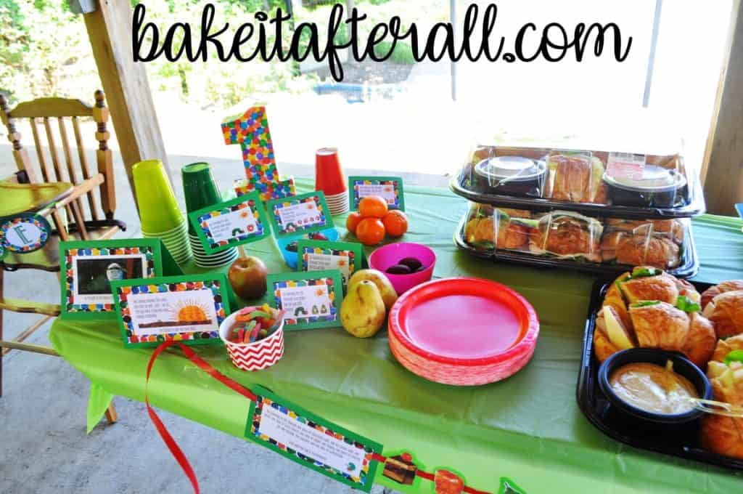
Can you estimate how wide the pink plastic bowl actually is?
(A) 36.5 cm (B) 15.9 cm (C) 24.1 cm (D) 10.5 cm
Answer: (D) 10.5 cm
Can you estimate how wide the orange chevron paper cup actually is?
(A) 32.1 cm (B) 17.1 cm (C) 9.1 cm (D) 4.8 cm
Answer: (C) 9.1 cm
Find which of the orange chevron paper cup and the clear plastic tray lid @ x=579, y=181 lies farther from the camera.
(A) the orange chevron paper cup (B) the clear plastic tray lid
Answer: (B) the clear plastic tray lid
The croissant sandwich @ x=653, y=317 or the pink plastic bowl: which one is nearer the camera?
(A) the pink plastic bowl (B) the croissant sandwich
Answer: (B) the croissant sandwich
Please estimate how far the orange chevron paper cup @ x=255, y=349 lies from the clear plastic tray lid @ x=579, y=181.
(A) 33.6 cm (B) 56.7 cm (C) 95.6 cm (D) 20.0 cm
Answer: (B) 56.7 cm
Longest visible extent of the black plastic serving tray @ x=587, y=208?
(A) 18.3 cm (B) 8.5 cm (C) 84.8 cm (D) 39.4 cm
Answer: (D) 39.4 cm
